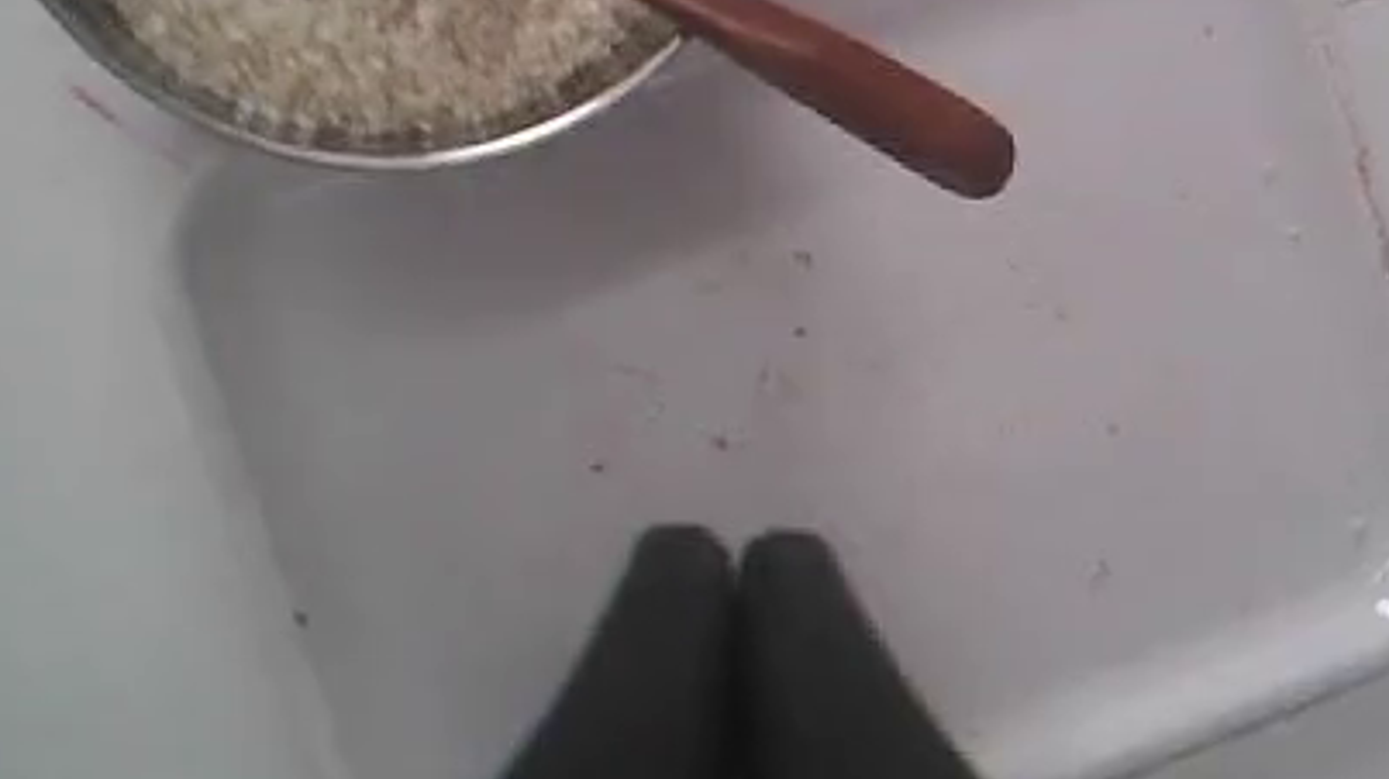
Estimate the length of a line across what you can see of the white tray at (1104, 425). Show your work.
Actual span ≈ 26.1 cm
Edges: (296, 588), (1379, 227)
Span in the image = sqrt((1379 - 296)^2 + (588 - 227)^2) = 1142 px
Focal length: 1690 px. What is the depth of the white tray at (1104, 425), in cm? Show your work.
Distance from the camera = focal length * actual span / span in the image = 1690 * 26.1 / 1142 = 38.6 cm
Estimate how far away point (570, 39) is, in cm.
32.3
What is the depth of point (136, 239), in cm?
35.3
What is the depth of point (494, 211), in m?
0.365
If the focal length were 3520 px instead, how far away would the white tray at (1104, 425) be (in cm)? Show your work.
Distance from the camera = focal length * actual span / span in the image = 3520 * 26.1 / 1142 = 80.4 cm
